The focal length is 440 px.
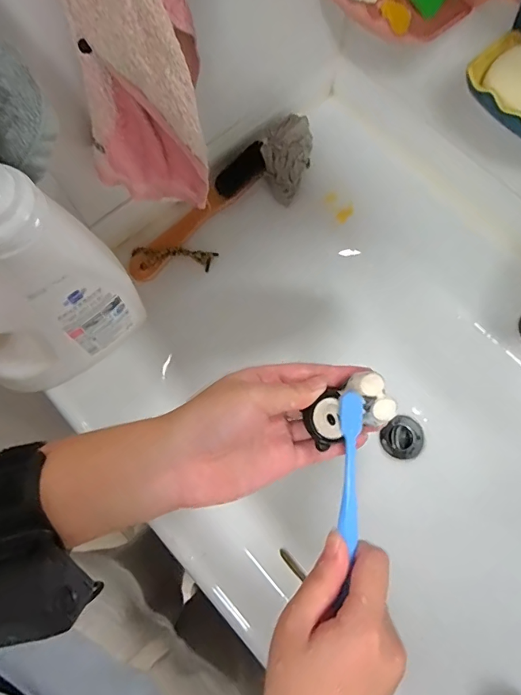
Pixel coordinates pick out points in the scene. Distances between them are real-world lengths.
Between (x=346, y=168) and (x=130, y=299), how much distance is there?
30.0 centimetres

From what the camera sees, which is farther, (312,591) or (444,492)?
(444,492)

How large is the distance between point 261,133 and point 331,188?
110 mm

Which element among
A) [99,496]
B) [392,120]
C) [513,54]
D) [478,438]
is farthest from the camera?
[478,438]

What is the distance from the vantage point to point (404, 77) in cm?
47.4

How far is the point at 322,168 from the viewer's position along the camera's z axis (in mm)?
544

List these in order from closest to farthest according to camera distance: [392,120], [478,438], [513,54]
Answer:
[513,54] < [392,120] < [478,438]

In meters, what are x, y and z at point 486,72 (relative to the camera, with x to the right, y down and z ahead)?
(0.182, -0.222, 0.363)

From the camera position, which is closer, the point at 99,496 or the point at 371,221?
the point at 99,496

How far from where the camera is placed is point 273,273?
1.801 feet

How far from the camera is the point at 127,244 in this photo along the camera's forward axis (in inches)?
20.87

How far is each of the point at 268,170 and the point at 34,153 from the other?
0.288 m

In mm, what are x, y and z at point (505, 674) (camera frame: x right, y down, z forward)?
(268, 358, 481)

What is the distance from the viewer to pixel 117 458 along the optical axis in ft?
0.744

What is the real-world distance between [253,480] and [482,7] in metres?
0.426

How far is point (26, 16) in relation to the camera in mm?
298

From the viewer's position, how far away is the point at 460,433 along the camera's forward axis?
1.953ft

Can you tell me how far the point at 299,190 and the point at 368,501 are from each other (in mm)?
424

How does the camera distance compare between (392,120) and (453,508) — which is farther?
(453,508)

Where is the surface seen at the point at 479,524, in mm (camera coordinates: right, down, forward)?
(284, 230, 572)

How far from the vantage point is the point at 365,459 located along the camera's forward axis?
0.620 m

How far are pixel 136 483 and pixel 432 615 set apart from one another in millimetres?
496

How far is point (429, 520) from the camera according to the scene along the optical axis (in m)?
0.595
